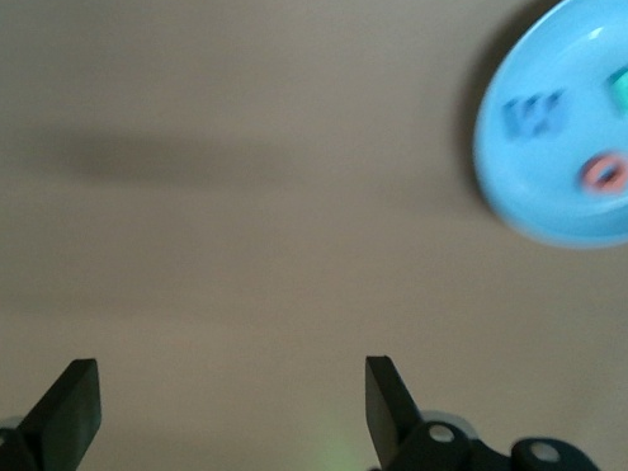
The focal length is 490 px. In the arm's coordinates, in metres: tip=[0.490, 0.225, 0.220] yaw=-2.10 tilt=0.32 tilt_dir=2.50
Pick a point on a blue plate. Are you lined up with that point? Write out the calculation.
Blue plate: at (571, 135)
Spot straight below the gripper: (258, 142)
Error right in the image ≈ 0.231 m
Error up in the image ≈ 0.007 m
Image right, in the arm's axes = (cos(yaw), sin(yaw)) = (cos(-2.10), sin(-2.10)) = (-0.505, -0.863)
Image up, in the arm's axes = (-sin(yaw), cos(yaw)) = (0.863, -0.505)
Move = error right × image right + error up × image up = 0.231 × (-0.505, -0.863) + 0.007 × (0.863, -0.505) = (-0.111, -0.203) m
Target = tip + move = (0.490, 0.225) + (-0.111, -0.203) = (0.379, 0.022) m
Length of the move = √((-0.111)² + (-0.203)²) = 0.231 m
Lined up (within 0.02 m)? 0.231 ≥ 0.02, so no
